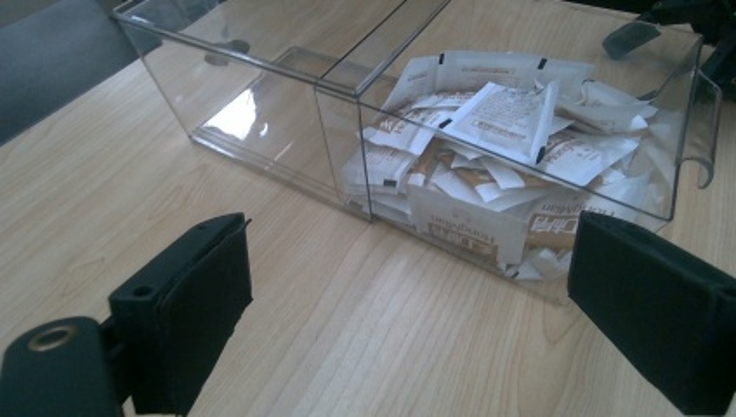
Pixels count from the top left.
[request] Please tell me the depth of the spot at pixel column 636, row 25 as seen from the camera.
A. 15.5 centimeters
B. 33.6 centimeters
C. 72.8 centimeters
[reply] B.
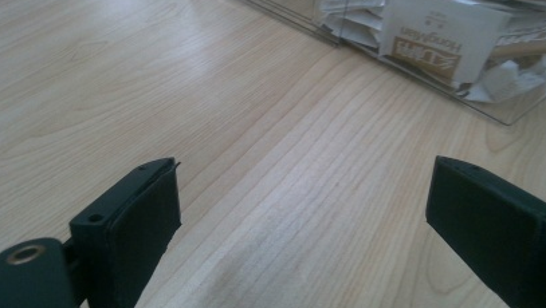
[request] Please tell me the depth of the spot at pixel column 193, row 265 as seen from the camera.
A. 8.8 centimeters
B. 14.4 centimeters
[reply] B.
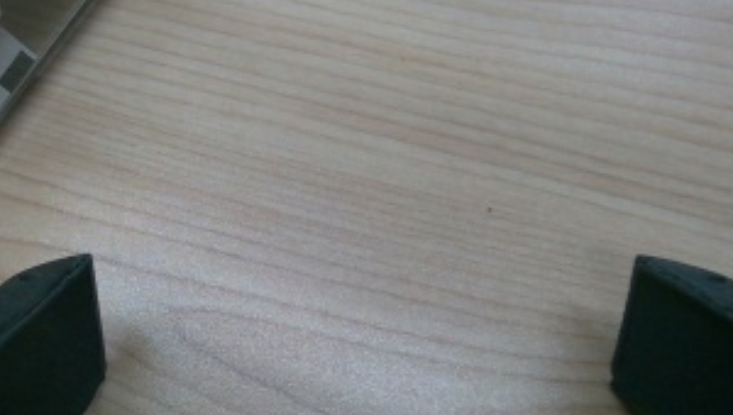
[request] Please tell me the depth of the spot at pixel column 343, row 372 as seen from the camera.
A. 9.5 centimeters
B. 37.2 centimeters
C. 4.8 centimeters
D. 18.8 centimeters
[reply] A.
